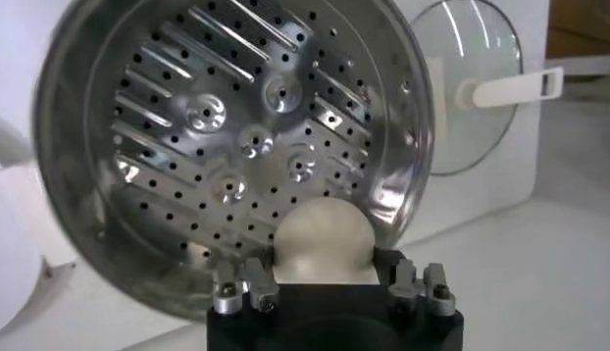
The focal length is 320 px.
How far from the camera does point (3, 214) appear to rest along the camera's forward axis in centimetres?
38.0

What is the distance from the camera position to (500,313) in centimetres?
42.3

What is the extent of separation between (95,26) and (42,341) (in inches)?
17.68

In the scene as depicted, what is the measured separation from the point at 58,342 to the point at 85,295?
79 mm

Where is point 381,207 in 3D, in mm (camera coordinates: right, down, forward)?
(79, 33, 332)

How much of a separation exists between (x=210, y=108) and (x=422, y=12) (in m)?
0.381

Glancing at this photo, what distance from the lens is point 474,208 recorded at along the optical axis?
623 mm

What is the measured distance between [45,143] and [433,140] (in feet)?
0.952

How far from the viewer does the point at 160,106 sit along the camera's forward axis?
28.5 cm

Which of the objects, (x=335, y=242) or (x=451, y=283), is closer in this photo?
(x=335, y=242)

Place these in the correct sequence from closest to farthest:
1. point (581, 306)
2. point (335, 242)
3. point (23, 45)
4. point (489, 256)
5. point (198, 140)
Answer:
point (335, 242)
point (198, 140)
point (23, 45)
point (581, 306)
point (489, 256)

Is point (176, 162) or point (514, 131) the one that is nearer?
point (176, 162)

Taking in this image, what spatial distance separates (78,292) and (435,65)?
0.522 m

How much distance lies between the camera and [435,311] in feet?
0.479

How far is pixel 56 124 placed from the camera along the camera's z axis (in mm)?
220

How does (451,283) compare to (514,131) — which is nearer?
(451,283)

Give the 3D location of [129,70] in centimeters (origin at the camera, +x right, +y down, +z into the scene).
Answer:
(-14.7, -8.8, 26.9)

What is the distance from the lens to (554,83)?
478 millimetres

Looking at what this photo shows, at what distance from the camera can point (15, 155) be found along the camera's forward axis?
0.376 meters

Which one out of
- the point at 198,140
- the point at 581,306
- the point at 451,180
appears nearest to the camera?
the point at 198,140

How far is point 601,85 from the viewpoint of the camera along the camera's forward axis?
1066 mm

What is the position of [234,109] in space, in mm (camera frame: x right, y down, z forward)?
(-66, -62, 304)

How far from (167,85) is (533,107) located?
64.7 centimetres
